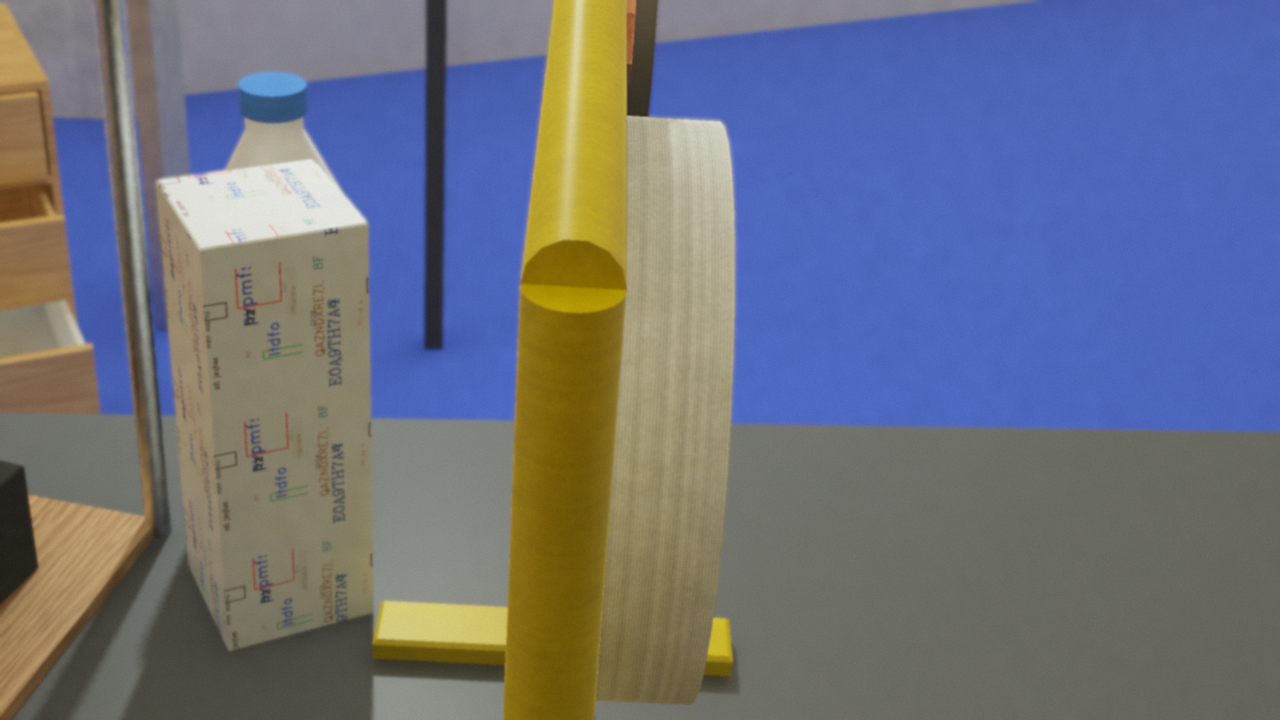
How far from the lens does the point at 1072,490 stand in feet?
2.90

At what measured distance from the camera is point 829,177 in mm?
3607

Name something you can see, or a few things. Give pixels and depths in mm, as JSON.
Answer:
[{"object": "box", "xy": [271, 395], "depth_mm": 670}]

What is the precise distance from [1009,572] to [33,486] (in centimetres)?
49.2

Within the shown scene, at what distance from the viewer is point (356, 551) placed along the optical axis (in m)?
0.73

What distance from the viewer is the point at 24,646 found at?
2.318 ft

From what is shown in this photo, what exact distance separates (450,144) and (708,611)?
11.257 feet

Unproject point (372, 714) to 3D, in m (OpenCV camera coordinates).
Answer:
(-0.114, 0.152, 0.696)

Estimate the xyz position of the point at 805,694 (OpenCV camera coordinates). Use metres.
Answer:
(0.074, 0.149, 0.727)

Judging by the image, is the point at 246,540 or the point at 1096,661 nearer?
the point at 246,540

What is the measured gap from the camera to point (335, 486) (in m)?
0.71

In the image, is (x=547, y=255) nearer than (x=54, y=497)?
Yes

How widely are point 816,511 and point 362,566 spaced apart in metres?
0.25

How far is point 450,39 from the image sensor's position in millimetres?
4004

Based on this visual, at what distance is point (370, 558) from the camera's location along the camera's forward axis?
28.99 inches

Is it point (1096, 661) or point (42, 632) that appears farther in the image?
point (1096, 661)

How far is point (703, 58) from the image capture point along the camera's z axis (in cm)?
421.3

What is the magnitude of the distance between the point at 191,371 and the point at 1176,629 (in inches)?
18.71
